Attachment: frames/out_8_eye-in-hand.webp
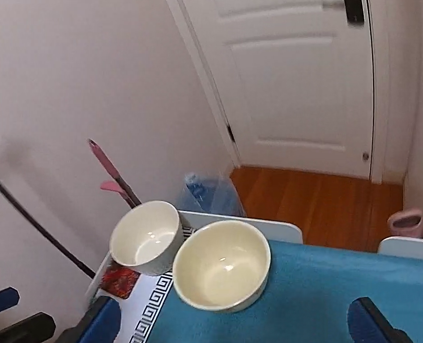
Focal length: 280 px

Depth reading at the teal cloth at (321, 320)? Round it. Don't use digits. Ten inches.
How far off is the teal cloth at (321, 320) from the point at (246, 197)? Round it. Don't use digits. Forty-eight inches.
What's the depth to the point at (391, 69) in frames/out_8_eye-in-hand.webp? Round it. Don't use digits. Thirty-five inches.
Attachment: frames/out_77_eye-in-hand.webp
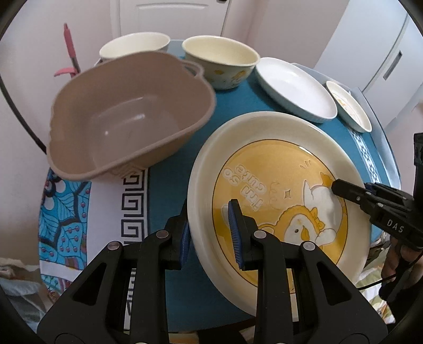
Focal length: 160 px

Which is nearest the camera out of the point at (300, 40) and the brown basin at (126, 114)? The brown basin at (126, 114).
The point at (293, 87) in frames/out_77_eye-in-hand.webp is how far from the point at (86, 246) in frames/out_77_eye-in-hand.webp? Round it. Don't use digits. Seventeen inches.
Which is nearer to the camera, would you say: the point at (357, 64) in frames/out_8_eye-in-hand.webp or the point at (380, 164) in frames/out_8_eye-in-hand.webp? The point at (357, 64) in frames/out_8_eye-in-hand.webp.
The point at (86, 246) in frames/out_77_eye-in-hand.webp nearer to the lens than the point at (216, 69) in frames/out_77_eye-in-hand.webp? Yes.
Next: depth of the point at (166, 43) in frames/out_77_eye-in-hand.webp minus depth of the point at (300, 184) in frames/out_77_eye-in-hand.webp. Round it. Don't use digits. One inch.
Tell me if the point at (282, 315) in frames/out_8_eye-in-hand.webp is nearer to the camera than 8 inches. No.
